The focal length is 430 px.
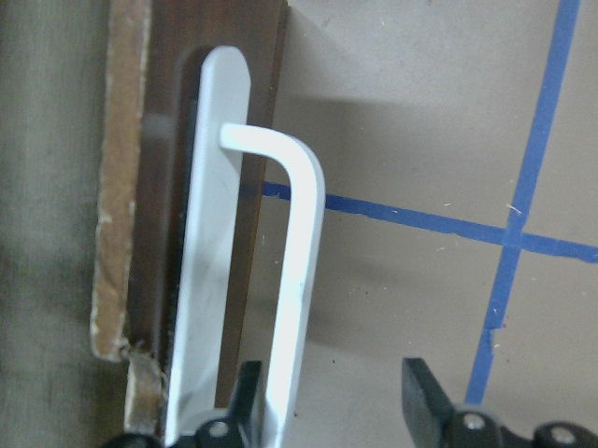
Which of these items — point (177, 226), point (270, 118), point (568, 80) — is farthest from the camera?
point (270, 118)

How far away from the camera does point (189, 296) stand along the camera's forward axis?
15.7 centimetres

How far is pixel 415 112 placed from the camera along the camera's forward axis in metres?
0.260

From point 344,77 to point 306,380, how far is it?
0.204m

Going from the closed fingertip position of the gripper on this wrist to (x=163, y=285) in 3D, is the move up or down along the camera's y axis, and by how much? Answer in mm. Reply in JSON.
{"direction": "up", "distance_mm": 38}

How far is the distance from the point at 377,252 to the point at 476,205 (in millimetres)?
65

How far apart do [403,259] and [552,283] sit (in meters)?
0.084

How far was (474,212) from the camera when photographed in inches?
10.05

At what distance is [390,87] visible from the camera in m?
0.263

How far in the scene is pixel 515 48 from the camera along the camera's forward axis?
24.0cm

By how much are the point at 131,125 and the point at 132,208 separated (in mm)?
24

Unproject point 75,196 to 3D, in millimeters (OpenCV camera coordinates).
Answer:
(-87, -9, 164)

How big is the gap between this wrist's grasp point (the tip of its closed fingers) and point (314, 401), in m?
0.153

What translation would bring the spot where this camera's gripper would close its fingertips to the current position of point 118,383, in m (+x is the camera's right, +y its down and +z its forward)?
(-0.081, 0.001, 0.003)

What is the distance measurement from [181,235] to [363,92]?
6.41 inches

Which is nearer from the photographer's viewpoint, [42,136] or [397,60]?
[42,136]

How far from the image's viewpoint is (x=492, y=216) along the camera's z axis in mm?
252

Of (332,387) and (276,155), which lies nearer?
(276,155)

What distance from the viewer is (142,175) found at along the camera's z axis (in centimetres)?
13.0

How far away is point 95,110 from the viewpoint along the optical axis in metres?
0.160

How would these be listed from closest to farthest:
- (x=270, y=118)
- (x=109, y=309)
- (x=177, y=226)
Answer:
(x=109, y=309)
(x=177, y=226)
(x=270, y=118)

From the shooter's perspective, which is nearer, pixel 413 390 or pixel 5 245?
pixel 413 390

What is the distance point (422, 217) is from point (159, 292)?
17.0 centimetres

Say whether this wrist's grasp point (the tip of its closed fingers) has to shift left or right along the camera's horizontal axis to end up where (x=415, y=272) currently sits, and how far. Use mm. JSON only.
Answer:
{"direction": "right", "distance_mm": 58}

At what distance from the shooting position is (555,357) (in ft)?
0.817

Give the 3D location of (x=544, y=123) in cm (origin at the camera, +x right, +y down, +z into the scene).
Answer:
(13.3, -5.4, 23.9)

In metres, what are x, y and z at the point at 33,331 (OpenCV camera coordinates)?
(-0.108, 0.044, 0.171)
